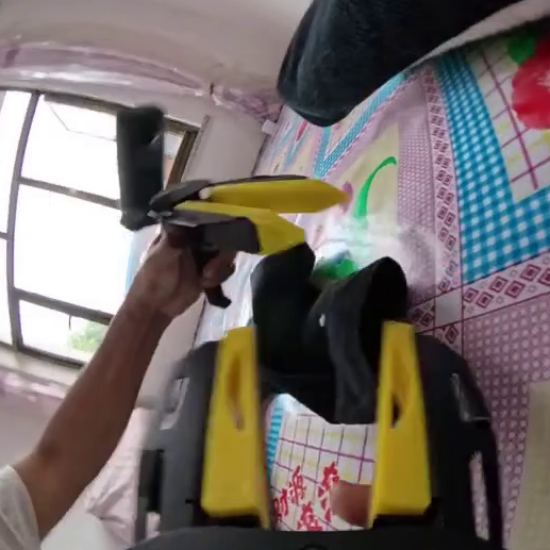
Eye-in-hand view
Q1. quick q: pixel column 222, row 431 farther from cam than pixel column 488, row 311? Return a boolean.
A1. False

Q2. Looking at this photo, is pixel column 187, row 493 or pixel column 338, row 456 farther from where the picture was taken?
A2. Pixel column 338, row 456 is farther.

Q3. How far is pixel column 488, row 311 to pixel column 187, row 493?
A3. ~15.3 centimetres

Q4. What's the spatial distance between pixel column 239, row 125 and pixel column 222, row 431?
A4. Just about 187.4 centimetres.

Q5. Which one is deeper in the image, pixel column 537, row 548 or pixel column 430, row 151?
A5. Pixel column 430, row 151 is farther.

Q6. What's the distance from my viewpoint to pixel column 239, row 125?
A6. It's 168.8 centimetres away.

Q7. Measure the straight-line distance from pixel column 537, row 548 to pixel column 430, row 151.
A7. My estimate is 27.0 centimetres.

